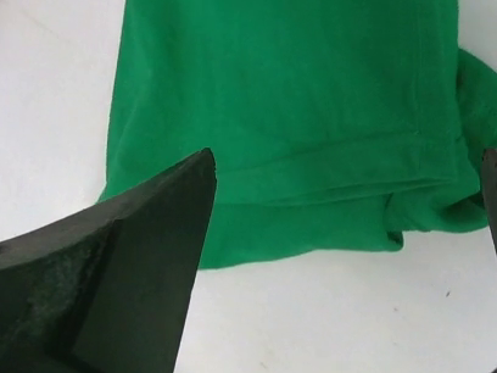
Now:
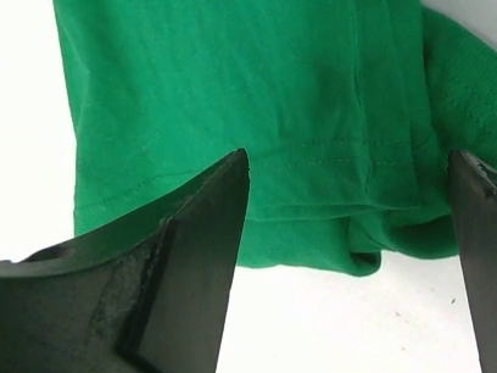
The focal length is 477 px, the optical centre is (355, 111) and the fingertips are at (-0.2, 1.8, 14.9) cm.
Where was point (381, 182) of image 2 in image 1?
[431, 165]
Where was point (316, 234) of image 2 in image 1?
[359, 210]
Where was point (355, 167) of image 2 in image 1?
[409, 153]
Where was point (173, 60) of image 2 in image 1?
[237, 71]
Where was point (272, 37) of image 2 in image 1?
[344, 54]
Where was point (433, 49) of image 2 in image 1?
[463, 78]
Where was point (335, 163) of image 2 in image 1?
[390, 151]
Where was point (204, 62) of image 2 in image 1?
[269, 73]
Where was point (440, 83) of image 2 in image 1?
[466, 103]
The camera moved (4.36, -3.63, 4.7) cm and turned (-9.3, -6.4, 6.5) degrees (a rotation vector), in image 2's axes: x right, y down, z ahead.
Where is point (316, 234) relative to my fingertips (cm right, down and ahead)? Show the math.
Match in image 1: (359, 210)
Lens distortion: small
Without the rotation = (359, 210) rotated by (9.3, 6.4, -6.5) degrees = (419, 128)
Parallax in y = 128 - 234 = -106 px
Pixels from centre = 128 - 111 = 17 px
Depth = (focal length * move down - pixels from centre * move ahead) / parallax = (477 * (-3.63) - 17 * 4.7) / (-106) = (-1731.51 - 79.9) / (-106) = -1811.41 / (-106) = 17.1 cm
Right of the camera = (x - centre x) * depth / focal length = (316 - 355) * 17.1 / 477 = -1.4 cm
Down from the camera = (y - centre y) * depth / focal length = (234 - 111) * 17.1 / 477 = 4.4 cm
From the fingertips = (right, down, depth) - fingertips = (-1.4, 4.4, 17.1) - (-0.2, 1.8, 14.9) = (-1.2, 2.6, 2.2) cm
If I closed now, would that point be between the fingertips? no
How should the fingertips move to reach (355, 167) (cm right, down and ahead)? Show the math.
Match in image 1: (409, 153)
Lens distortion: small
Without the rotation = (409, 153) rotated by (9.3, 6.4, -6.5) degrees = (464, 66)
Parallax in x = 464 - 355 = 109 px
Pixels from centre = 464 - 355 = 109 px
Depth = (focal length * move right - pixels from centre * move ahead) / parallax = (477 * 4.36 - 109 * 4.7) / 109 = (2079.72 - 512.3) / 109 = 1567.42 / 109 = 14.4 cm
Right of the camera = (x - centre x) * depth / focal length = (355 - 355) * 14.4 / 477 = 0.0 cm
Down from the camera = (y - centre y) * depth / focal length = (167 - 111) * 14.4 / 477 = 1.7 cm
From the fingertips = (right, down, depth) - fingertips = (0.0, 1.7, 14.4) - (-0.2, 1.8, 14.9) = (0.2, -0.1, -0.5) cm
If I closed now, would that point be between the fingertips? yes
